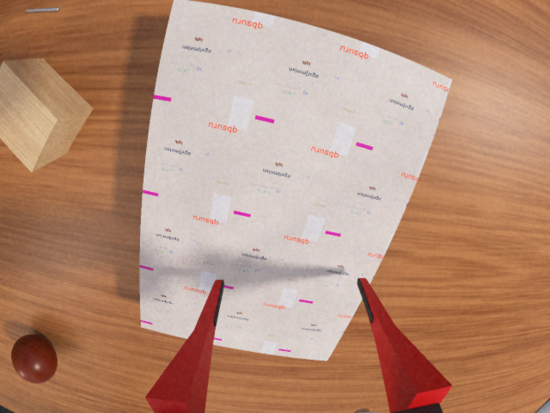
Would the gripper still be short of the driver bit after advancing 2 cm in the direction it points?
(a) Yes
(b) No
a
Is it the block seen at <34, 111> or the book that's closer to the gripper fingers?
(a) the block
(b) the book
b
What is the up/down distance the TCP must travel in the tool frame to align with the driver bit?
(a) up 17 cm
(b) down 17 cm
a
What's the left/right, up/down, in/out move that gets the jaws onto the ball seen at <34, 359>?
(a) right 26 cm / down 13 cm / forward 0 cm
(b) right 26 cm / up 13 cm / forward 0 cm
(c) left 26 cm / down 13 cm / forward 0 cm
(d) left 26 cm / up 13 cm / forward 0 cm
c
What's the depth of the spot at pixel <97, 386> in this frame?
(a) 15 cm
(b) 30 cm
b
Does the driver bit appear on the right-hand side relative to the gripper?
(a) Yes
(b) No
b
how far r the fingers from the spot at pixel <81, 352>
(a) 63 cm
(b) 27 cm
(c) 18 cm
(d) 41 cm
b
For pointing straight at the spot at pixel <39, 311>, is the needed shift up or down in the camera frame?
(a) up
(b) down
b
